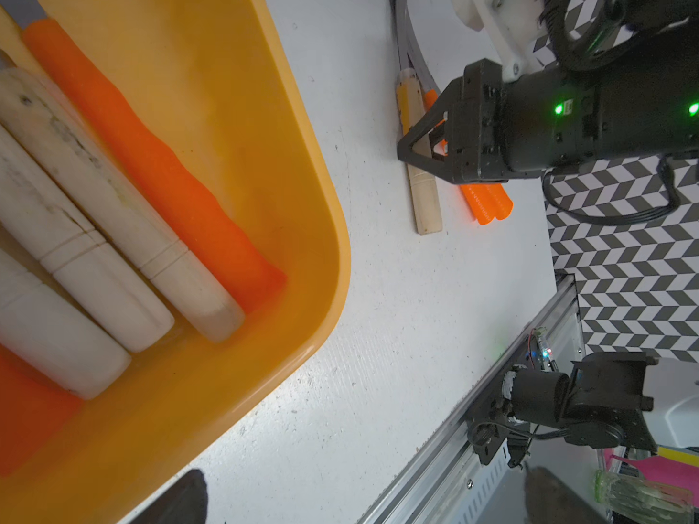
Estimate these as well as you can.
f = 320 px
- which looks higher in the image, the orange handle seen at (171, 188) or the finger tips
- The orange handle seen at (171, 188).
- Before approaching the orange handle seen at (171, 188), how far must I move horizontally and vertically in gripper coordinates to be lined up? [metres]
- Left 0.079 m, up 0.060 m.
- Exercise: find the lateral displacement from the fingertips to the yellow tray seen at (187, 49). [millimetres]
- Left 78 mm.
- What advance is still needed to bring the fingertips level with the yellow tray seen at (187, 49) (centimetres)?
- Approx. 13.3 cm.
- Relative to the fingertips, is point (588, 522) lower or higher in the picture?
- Lower.
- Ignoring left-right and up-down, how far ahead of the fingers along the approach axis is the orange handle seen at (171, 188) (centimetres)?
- Approx. 9.0 cm.
